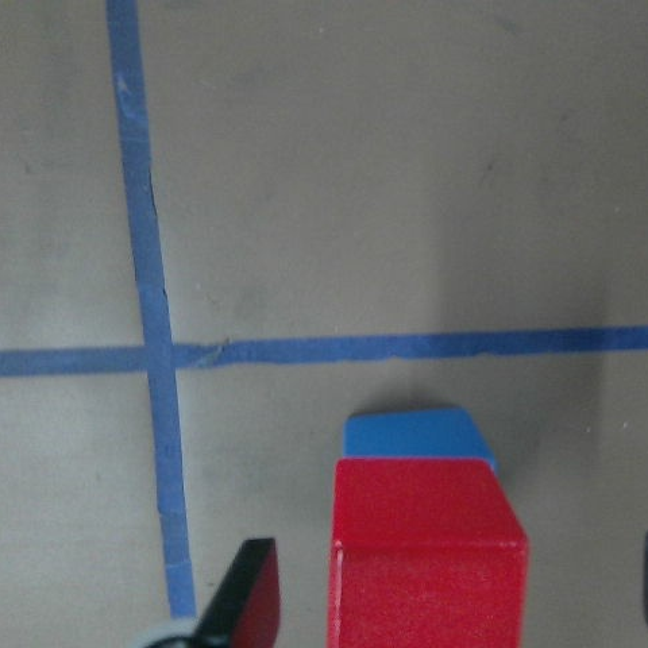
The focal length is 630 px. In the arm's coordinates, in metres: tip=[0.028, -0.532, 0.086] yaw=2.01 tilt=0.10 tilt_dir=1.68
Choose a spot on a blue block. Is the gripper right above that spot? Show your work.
Blue block: at (429, 432)
Spot straight below the gripper: (456, 550)
Error right in the picture ≈ 0.001 m
Error up in the picture ≈ 0.009 m
Picture right, in the arm's axes = (cos(yaw), sin(yaw)) = (cos(2.01), sin(2.01)) = (-0.425, 0.905)
Picture up, in the arm's axes = (-sin(yaw), cos(yaw)) = (-0.905, -0.425)
Move = error right · picture right + error up · picture up = 0.001 · (-0.425, 0.905) + 0.009 · (-0.905, -0.425) = (-0.009, -0.003) m
Goal = tip + move = (0.028, -0.532) + (-0.009, -0.003) = (0.019, -0.535) m
Length of the move = √((-0.009)² + (-0.003)²) = 0.009 m
Lined up (within 0.02 m)? 0.009 < 0.02, so yes
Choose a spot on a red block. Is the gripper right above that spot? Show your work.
Red block: at (429, 540)
Spot straight below the gripper: (456, 550)
Error right in the picture ≈ -0.008 m
Error up in the picture ≈ 0.007 m
Picture right, in the arm's axes = (cos(yaw), sin(yaw)) = (cos(2.01), sin(2.01)) = (-0.425, 0.905)
Picture up, in the arm's axes = (-sin(yaw), cos(yaw)) = (-0.905, -0.425)
Move = error right · picture right + error up · picture up = -0.008 · (-0.425, 0.905) + 0.007 · (-0.905, -0.425) = (-0.003, -0.010) m
Goal = tip + move = (0.028, -0.532) + (-0.003, -0.010) = (0.025, -0.542) m
Length of the move = √((-0.003)² + (-0.010)²) = 0.010 m
Lined up (within 0.02 m)? 0.010 < 0.02, so yes
